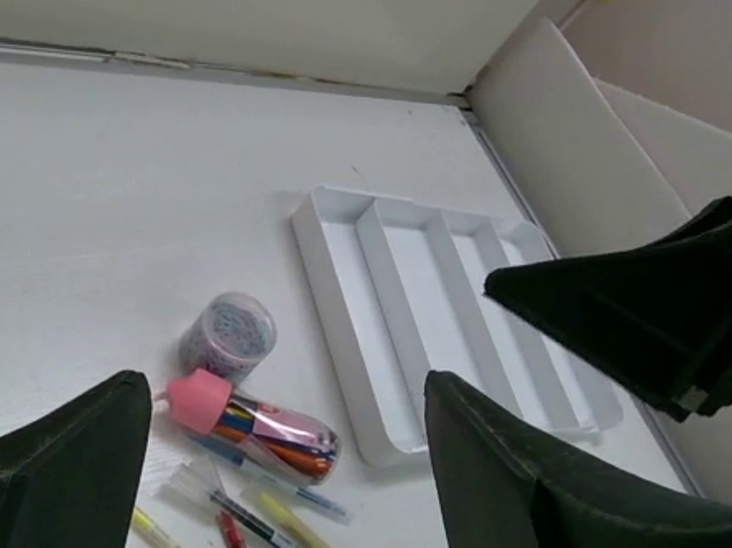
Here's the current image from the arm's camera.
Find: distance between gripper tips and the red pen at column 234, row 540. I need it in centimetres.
32.7 cm
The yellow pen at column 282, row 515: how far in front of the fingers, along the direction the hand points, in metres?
0.098 m
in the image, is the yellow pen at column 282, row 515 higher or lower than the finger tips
lower
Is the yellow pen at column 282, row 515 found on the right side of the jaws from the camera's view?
no
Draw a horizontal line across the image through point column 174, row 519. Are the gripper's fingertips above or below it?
above
